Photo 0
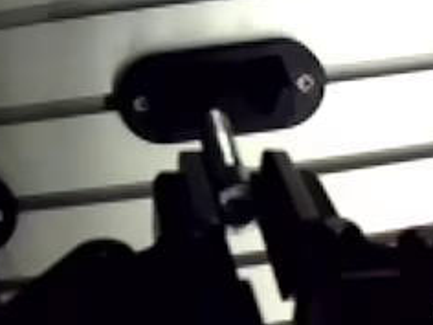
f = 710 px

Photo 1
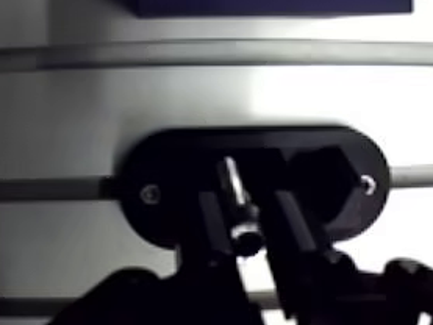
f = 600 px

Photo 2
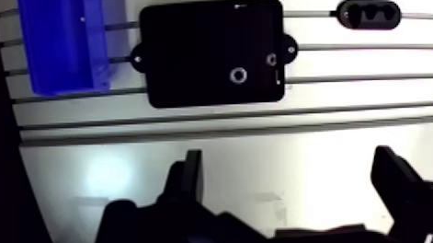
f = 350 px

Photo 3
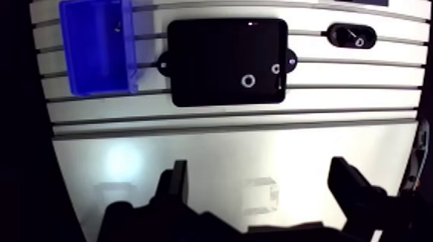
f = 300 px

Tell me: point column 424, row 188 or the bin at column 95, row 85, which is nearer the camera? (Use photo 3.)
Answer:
It's the bin at column 95, row 85.
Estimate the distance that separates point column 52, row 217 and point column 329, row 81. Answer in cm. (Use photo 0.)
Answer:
Roughly 16.4 cm.
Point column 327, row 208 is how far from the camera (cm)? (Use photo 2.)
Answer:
It's 59.7 cm away.
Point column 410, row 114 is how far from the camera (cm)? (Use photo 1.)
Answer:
Somewhere near 23.5 cm.
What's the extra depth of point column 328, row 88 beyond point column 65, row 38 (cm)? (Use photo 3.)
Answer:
Point column 328, row 88 sits 14.0 cm further back.
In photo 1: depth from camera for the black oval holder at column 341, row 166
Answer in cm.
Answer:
21.7 cm from the camera.
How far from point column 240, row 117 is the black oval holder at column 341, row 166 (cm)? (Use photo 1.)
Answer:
Just about 4.2 cm.
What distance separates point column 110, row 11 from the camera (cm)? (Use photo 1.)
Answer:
Roughly 21.1 cm.
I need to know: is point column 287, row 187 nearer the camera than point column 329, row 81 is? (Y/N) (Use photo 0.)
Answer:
Y.
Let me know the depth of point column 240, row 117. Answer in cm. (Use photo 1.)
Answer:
Looks like 22.6 cm.
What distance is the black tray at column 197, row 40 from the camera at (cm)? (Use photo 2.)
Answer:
48.9 cm, roughly.
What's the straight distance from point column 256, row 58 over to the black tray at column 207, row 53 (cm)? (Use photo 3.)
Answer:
Straight line: 8.5 cm.
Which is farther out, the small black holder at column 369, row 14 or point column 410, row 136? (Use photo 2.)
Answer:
Point column 410, row 136, it's more distant.
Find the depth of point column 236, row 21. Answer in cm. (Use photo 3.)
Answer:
Depth: 46.6 cm.
